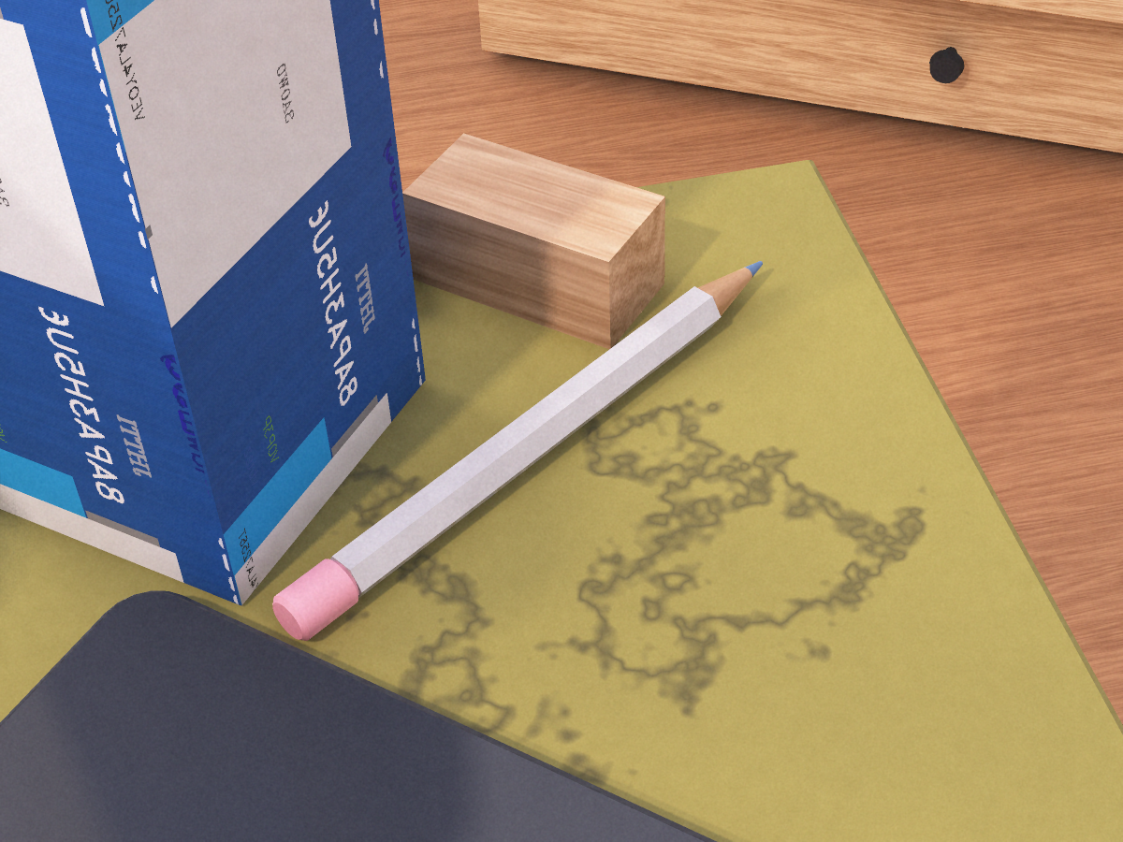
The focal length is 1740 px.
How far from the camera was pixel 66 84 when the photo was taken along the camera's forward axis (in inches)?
10.42

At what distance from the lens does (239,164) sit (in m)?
0.30

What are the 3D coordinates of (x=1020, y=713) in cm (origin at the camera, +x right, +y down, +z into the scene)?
(8.5, 5.4, 32.1)

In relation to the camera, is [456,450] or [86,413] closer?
[86,413]

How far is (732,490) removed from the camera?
364 mm

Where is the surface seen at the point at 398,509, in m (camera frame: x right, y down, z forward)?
(-0.033, 0.018, 0.350)

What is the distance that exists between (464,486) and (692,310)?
2.83 inches

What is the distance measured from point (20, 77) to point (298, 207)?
0.06 meters

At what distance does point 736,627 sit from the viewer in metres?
0.34

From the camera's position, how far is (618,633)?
13.31 inches

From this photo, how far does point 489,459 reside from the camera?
0.36 meters

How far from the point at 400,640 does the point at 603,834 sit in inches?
2.50

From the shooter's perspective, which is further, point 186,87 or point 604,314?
point 604,314

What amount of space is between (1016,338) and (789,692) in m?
1.01

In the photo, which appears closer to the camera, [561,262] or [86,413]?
[86,413]

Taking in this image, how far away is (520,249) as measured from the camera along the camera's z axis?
1.283 ft

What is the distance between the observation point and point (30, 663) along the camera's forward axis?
13.30 inches
